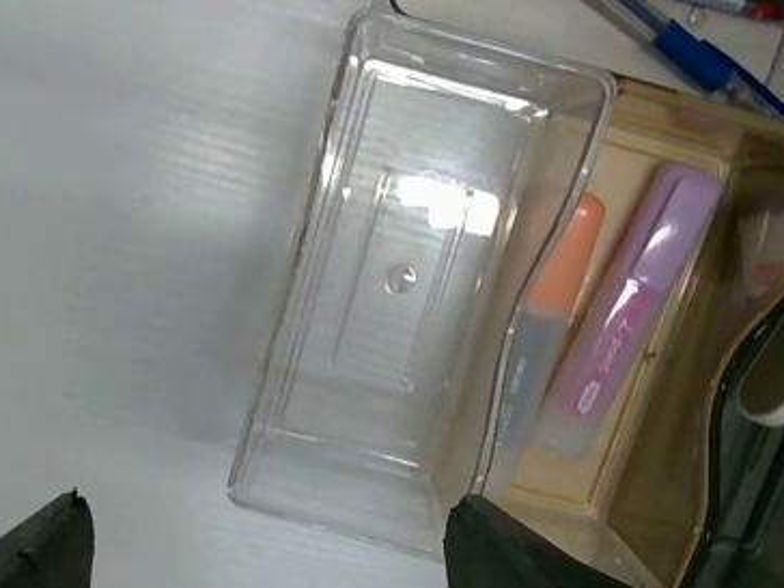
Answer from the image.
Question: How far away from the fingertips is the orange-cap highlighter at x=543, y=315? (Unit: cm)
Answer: 19.8

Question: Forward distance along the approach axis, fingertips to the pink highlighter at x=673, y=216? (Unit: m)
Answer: 0.163

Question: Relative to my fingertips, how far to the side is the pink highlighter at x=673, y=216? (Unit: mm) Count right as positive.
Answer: 144

